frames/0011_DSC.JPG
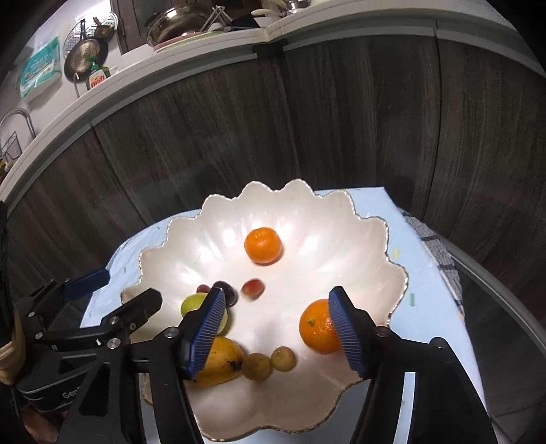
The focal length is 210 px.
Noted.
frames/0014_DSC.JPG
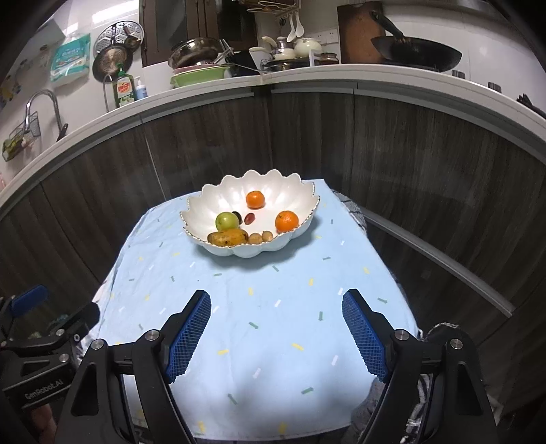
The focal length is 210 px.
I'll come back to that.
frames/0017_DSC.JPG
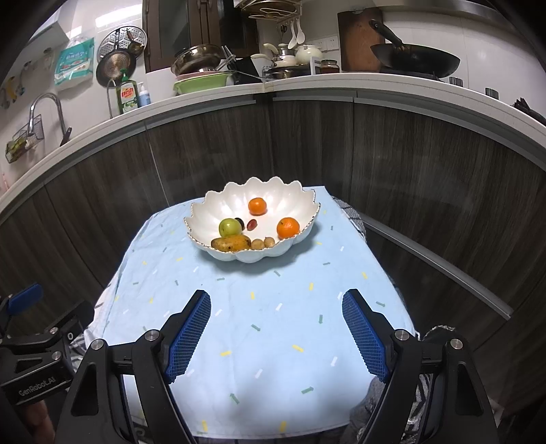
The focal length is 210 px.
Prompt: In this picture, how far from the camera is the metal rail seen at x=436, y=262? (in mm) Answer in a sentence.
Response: Looking through the camera, the metal rail seen at x=436, y=262 is about 408 mm away.

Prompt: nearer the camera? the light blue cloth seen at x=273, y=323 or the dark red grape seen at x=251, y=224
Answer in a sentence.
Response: Of the two, the light blue cloth seen at x=273, y=323 and the dark red grape seen at x=251, y=224, the one nearest the camera is the light blue cloth.

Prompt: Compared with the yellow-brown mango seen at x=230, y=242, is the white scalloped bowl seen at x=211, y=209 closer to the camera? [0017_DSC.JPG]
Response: No.

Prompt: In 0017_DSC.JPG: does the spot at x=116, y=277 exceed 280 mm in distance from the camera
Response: Yes.

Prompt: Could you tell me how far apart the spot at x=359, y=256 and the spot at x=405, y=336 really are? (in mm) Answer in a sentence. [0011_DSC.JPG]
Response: Measured in 3D, the distance from the spot at x=359, y=256 to the spot at x=405, y=336 is 96 mm.

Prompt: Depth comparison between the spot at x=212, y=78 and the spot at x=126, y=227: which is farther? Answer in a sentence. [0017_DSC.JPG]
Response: Between the spot at x=126, y=227 and the spot at x=212, y=78, the one that lies farther from the camera is the spot at x=212, y=78.

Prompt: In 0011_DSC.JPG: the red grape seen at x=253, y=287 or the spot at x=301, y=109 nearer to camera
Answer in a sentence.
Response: Between the red grape seen at x=253, y=287 and the spot at x=301, y=109, the one more in the foreground is the red grape seen at x=253, y=287.

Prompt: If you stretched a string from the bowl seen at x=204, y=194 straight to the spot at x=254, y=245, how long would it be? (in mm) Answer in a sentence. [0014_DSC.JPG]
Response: A straight line from the bowl seen at x=204, y=194 to the spot at x=254, y=245 would be 244 mm long.

